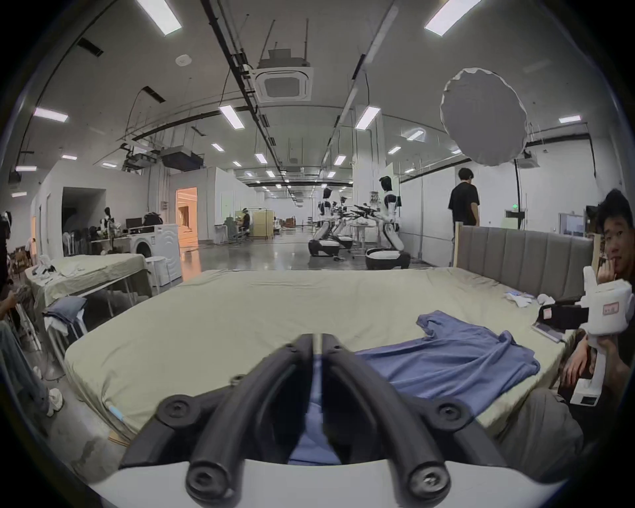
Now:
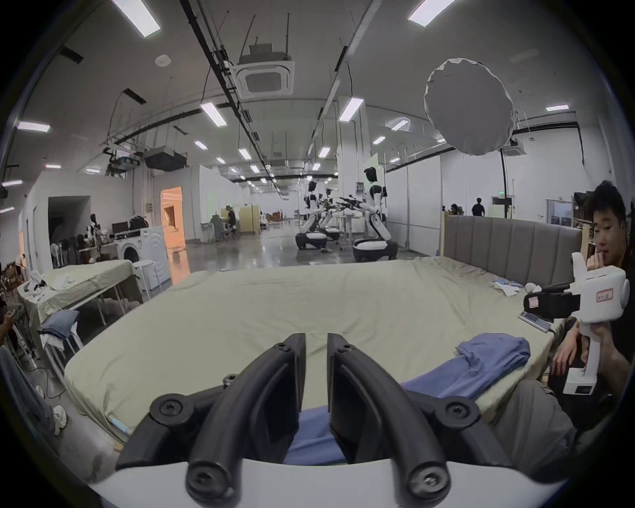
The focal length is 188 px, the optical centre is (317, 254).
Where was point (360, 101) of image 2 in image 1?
[377, 110]
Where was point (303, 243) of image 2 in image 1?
[315, 250]
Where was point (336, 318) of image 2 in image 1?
[348, 322]
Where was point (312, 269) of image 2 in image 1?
[325, 273]
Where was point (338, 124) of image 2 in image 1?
[355, 132]
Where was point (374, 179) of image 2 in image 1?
[389, 188]
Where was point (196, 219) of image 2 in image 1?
[210, 220]
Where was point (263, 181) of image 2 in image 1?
[278, 186]
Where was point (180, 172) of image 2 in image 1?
[196, 173]
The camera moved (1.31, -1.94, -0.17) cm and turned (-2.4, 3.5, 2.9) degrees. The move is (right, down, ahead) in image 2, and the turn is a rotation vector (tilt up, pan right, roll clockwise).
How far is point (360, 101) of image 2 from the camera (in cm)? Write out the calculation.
In image 1: (377, 110)
Lens distortion: too large to triangulate
Estimated depth ~ 327.2 cm
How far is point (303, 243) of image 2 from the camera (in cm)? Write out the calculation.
In image 1: (315, 250)
Lens distortion: small
Without the rotation = (315, 250) rotated by (2.4, -3.5, -2.9) degrees = (303, 242)
Disparity in y = 242 - 243 = -1 px, too small to triangulate
Estimated depth ~ 423.2 cm
